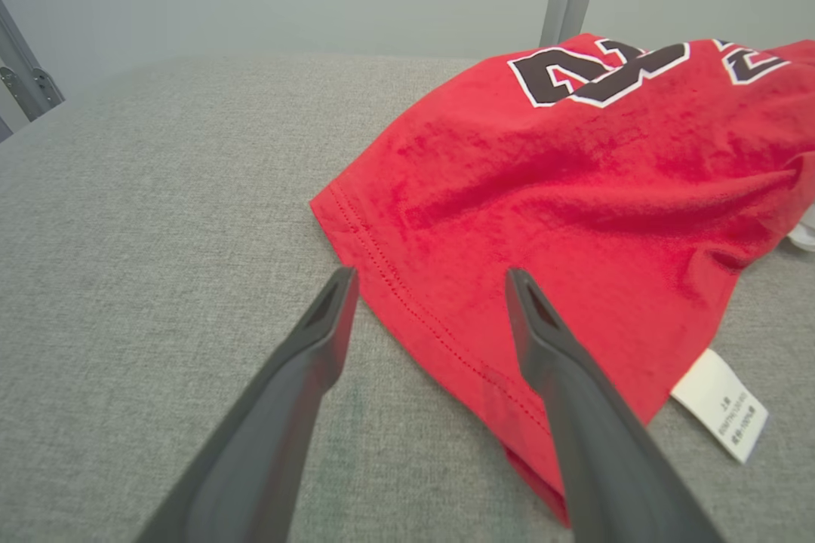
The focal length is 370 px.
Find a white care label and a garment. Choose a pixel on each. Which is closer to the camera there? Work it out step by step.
White care label: at (710, 391), depth ≈ 13.2 cm
Garment: at (606, 164), depth ≈ 18.5 cm
Comparison: 13.2 < 18.5
Answer: white care label
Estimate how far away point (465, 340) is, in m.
0.145
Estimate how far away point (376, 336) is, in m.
0.149
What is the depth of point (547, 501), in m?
0.115
